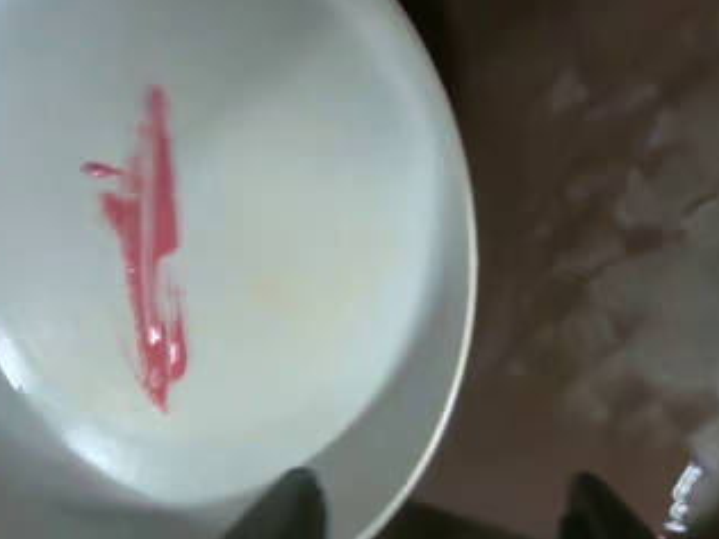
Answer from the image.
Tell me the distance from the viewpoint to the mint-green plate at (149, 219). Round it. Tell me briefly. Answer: About 21 cm from the camera.
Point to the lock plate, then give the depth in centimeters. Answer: I'd need a view that shows the lock plate, and this one doesn't.
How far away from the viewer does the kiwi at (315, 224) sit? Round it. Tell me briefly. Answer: I don't see a kiwi.
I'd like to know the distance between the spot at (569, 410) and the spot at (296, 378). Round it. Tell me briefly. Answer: Estimated: 7 cm.
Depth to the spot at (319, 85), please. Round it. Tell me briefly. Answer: 18 cm or so.
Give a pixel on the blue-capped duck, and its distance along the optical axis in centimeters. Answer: I can't find the blue-capped duck in this picture.
